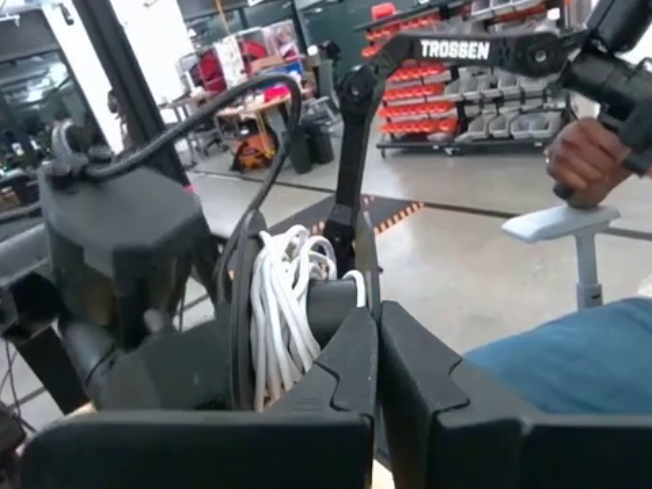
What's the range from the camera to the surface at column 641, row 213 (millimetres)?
2092 mm

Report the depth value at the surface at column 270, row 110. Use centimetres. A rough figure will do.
486 cm

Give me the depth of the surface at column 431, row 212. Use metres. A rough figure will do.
2.87 m

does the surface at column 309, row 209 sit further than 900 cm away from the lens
No

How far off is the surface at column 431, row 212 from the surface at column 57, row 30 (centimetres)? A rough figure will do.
427 cm

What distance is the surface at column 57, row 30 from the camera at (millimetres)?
4524 mm

